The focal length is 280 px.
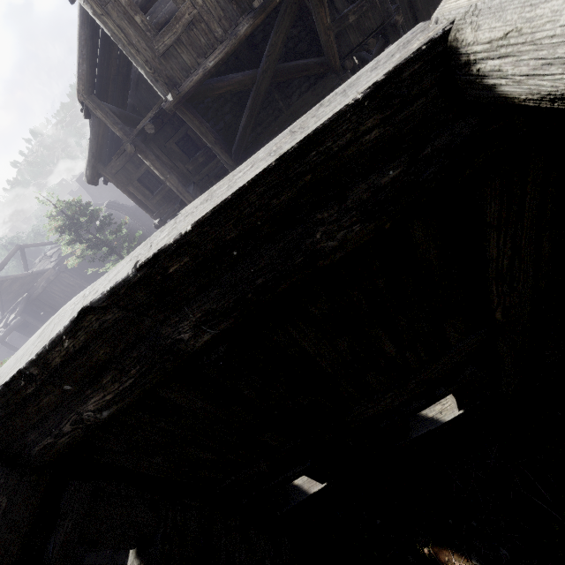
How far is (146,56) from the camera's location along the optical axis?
6977mm

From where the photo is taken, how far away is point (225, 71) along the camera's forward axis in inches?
358

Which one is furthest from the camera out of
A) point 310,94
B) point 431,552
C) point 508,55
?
point 310,94

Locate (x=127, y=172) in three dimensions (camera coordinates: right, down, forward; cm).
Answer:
(-682, -484, 1243)

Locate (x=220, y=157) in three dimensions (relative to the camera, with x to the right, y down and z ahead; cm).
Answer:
(-230, -463, 1046)

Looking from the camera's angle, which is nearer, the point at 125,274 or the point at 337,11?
the point at 125,274

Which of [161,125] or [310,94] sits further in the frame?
[161,125]

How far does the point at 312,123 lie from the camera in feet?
4.71

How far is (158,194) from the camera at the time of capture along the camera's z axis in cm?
1317

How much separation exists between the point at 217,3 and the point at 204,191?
12.1 m

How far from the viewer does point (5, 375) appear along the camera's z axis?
1.93 metres

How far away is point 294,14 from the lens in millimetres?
7363

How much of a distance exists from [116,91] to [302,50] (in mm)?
8269

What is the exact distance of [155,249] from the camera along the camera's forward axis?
61.5 inches

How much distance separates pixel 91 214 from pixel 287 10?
18.1 metres

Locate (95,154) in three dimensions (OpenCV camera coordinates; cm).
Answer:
(-772, -531, 1168)

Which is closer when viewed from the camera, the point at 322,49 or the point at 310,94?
the point at 322,49

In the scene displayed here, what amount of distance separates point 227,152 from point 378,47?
6962 millimetres

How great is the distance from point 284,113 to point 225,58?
10.5ft

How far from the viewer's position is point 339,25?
9.10 metres

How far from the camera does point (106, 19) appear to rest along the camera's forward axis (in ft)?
21.2

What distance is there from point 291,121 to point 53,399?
422 inches

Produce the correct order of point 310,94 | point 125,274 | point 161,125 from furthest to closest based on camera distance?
1. point 161,125
2. point 310,94
3. point 125,274
